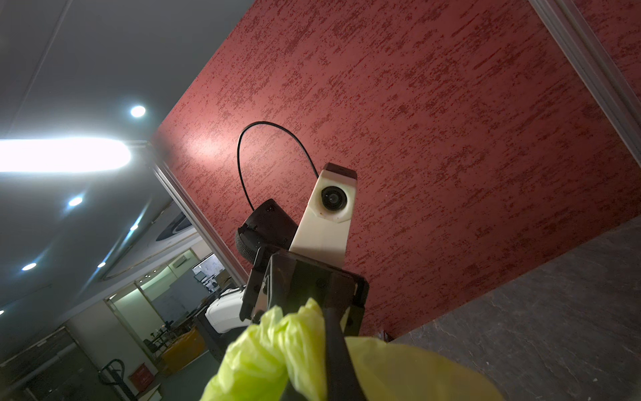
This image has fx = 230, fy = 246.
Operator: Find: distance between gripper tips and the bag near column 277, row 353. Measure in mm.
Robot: It measures 30mm.
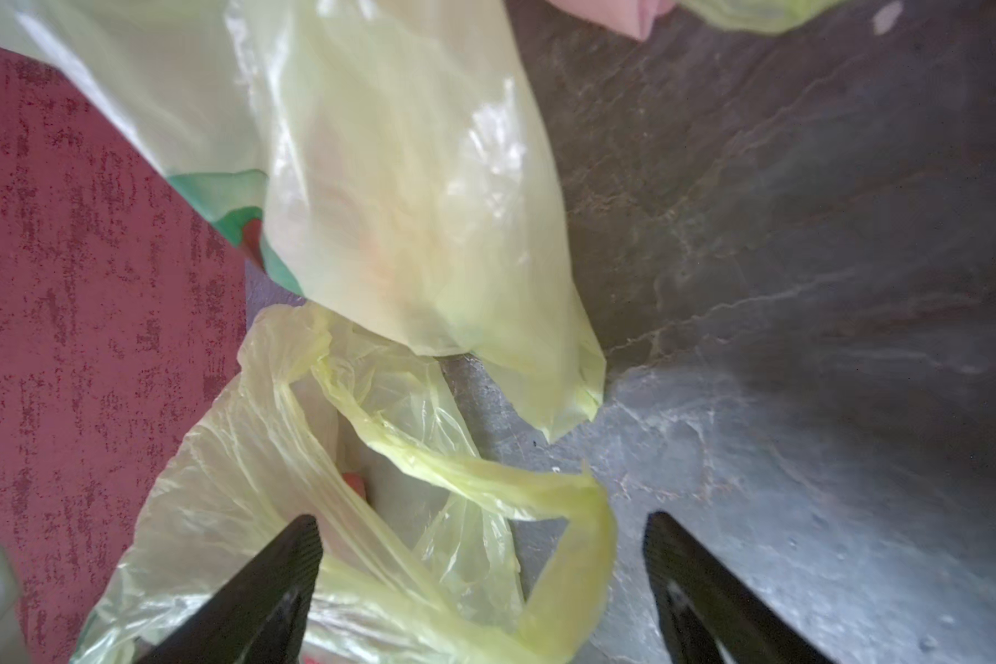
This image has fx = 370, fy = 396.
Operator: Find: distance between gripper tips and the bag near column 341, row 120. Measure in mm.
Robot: It measures 92mm.
